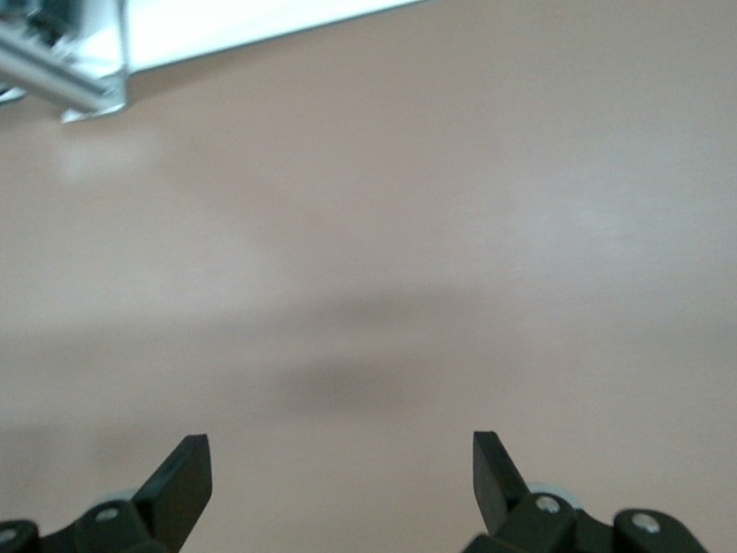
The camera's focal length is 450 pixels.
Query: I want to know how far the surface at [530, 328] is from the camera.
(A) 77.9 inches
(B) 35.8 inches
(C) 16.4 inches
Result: C
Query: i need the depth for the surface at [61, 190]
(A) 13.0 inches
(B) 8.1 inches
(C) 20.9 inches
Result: C
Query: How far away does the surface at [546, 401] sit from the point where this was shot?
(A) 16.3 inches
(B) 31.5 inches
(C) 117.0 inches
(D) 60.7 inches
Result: A
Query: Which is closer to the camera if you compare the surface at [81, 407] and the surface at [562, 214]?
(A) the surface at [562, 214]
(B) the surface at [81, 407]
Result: A
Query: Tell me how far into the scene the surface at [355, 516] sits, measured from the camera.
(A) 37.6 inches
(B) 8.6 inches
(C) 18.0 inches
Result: C
